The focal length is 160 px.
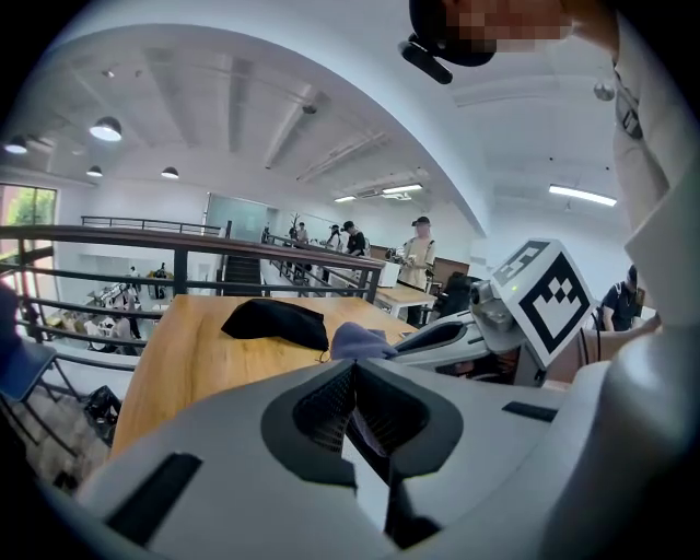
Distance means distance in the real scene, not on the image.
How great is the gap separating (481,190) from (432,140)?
194.1 cm

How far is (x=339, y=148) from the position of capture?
3.256 meters

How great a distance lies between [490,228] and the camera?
3.145 metres

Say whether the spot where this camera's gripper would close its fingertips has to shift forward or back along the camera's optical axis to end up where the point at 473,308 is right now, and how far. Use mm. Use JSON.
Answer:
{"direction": "forward", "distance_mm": 40}

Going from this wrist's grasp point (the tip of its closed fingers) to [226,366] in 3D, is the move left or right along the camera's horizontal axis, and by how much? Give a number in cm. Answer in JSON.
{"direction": "left", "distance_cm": 29.0}

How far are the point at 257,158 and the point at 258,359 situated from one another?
578.4 centimetres

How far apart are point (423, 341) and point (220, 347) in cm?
46.7

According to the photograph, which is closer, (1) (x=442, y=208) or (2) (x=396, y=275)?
(2) (x=396, y=275)

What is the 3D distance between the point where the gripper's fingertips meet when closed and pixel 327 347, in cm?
40.0

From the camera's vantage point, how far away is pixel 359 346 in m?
0.177

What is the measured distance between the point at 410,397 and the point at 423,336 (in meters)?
0.127

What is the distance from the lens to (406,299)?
1.450 meters

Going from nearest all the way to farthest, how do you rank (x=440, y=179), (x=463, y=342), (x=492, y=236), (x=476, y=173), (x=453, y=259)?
1. (x=463, y=342)
2. (x=440, y=179)
3. (x=476, y=173)
4. (x=492, y=236)
5. (x=453, y=259)

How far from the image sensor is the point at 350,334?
18.9 centimetres

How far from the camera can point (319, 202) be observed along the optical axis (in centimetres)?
531.3

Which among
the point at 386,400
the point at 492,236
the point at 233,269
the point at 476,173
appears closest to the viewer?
the point at 386,400

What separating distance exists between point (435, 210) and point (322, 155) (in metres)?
3.487

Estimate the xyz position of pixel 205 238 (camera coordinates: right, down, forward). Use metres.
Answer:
(-0.666, -0.182, 0.595)

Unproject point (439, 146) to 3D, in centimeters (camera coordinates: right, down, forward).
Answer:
(92.2, -140.1, 133.3)

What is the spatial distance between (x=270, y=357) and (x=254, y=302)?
16.0 centimetres

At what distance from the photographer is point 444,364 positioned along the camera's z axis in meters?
0.115

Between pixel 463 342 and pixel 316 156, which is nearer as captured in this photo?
pixel 463 342

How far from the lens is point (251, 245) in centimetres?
72.9

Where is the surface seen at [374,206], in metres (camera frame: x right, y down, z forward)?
(0.812, -2.553, 5.465)

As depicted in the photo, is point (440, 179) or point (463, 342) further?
point (440, 179)

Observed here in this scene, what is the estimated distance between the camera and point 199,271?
3105 mm

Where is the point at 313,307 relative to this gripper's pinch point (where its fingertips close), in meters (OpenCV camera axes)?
(-0.186, 0.082, 0.642)
